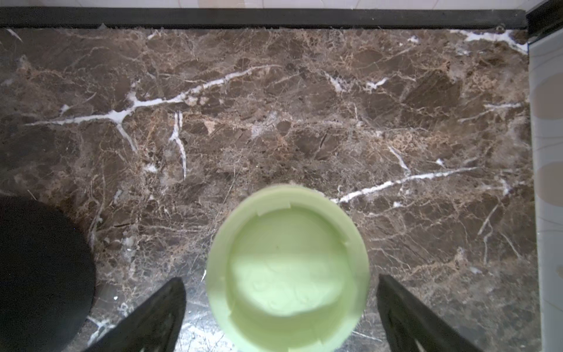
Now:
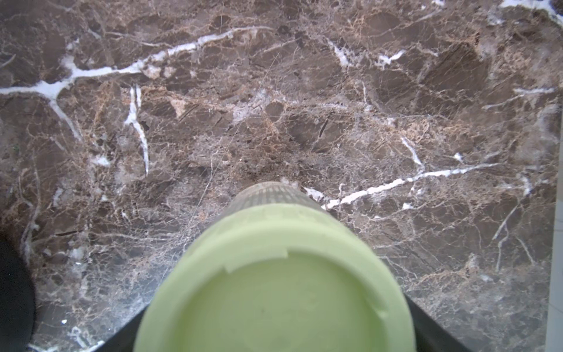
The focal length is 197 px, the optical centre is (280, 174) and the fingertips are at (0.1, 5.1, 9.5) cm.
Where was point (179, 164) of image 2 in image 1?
[209, 170]
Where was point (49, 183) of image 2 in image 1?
[112, 185]
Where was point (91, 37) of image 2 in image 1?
[149, 78]
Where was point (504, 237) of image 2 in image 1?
[489, 232]
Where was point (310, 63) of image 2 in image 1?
[311, 90]
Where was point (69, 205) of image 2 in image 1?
[125, 203]
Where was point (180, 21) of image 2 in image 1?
[213, 64]
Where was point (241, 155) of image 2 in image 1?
[257, 163]
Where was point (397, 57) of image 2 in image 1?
[381, 83]
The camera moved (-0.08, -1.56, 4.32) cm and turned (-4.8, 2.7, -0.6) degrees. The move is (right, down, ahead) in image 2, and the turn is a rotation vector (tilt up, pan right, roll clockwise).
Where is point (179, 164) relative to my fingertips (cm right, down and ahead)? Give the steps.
Match in image 1: (209, 170)
Lens distortion: small
Without the rotation = (209, 170) rotated by (4.8, -2.7, 0.6) degrees = (198, 152)
Parallax in x = 198 − 179 = 19 px
Pixels from centre = 198 − 280 = -82 px
Depth = (focal length × move right − pixels from centre × move ahead) / parallax = (197 × (-0.08) − (-82) × 4.32) / 19 = (-15.76 − (-354.24)) / 19 = 338.48 / 19 = 17.8 cm
Right of the camera = (x − centre x) × depth / focal length = (179 − 280) × 17.8 / 197 = -9.1 cm
Down from the camera = (y − centre y) × depth / focal length = (164 − 174) × 17.8 / 197 = -0.9 cm
Offset = (right, down, depth) − fingertips = (-9.1, -0.9, 17.8) − (0.1, 5.1, 9.5) = (-9.2, -6.0, 8.3) cm
If I closed now, would that point be between the fingertips? no
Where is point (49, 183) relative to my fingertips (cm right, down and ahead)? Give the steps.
Match in image 1: (112, 185)
Lens distortion: small
Without the rotation = (112, 185) rotated by (4.8, -2.7, 0.6) degrees = (95, 167)
Parallax in x = 95 − 49 = 46 px
Pixels from centre = 95 − 280 = -185 px
Depth = (focal length × move right − pixels from centre × move ahead) / parallax = (197 × (-0.08) − (-185) × 4.32) / 46 = (-15.76 − (-799.2)) / 46 = 783.44 / 46 = 17.0 cm
Right of the camera = (x − centre x) × depth / focal length = (49 − 280) × 17.0 / 197 = -19.9 cm
Down from the camera = (y − centre y) × depth / focal length = (183 − 174) × 17.0 / 197 = 0.8 cm
Offset = (right, down, depth) − fingertips = (-19.9, 0.8, 17.0) − (0.1, 5.1, 9.5) = (-20.0, -4.3, 7.5) cm
If I closed now, would that point be between the fingertips? no
